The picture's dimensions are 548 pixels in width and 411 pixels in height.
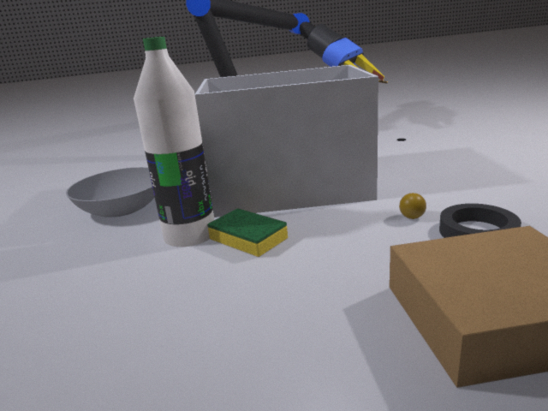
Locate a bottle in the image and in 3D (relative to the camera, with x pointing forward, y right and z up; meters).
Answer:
[173,148], at (0.625, -0.146, 0.083)

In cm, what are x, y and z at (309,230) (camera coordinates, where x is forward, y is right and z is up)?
(70.3, 5.8, -4.1)

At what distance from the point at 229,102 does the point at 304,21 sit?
1.956 ft

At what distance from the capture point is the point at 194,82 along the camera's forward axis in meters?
2.639

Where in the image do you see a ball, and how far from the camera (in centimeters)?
(413, 205), 68.5 centimeters

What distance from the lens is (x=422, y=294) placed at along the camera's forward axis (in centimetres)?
44.0

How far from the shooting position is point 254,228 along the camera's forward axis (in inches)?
26.12

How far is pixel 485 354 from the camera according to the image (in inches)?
14.95

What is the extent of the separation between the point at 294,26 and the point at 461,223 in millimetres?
748

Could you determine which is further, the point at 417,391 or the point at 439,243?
the point at 439,243

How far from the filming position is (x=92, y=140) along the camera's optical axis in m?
1.432

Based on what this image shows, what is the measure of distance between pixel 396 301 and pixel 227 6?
2.605ft

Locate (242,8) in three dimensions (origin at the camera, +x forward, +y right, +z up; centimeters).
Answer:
(103.1, -7.5, 47.0)

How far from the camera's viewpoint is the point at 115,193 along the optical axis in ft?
2.973

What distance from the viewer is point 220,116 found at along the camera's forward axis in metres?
0.712

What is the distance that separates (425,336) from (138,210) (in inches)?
22.76

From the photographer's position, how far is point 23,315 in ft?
1.820

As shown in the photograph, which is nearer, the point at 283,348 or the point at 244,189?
the point at 283,348

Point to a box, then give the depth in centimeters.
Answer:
(478, 301), 40.7 centimeters

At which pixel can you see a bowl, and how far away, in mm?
(111, 189), 908 mm

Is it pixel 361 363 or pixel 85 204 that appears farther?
pixel 85 204
